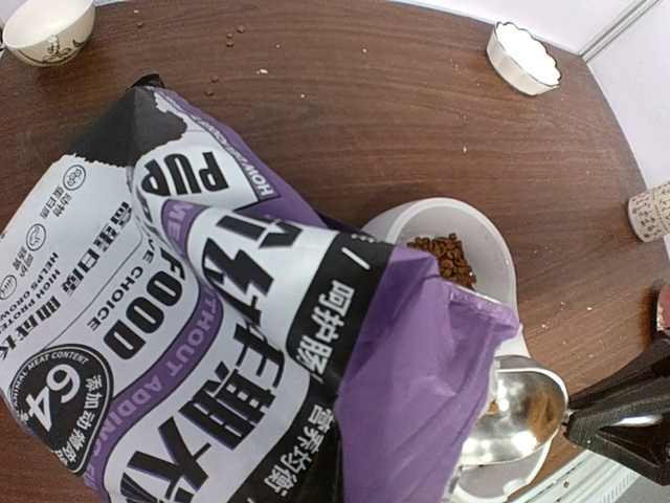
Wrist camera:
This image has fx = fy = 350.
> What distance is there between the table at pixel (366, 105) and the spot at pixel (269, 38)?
5.9 inches
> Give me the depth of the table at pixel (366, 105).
14.6 inches
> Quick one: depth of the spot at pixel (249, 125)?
12.8 inches
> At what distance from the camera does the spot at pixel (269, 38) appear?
14.3 inches
